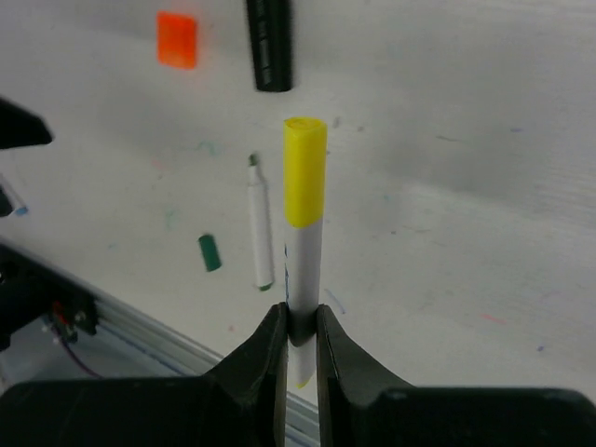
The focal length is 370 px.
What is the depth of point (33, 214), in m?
0.447
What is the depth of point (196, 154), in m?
0.280
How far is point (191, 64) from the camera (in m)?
0.240
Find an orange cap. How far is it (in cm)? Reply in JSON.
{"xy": [177, 28], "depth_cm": 22.7}
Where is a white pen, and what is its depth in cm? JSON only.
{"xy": [257, 186], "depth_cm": 26.1}
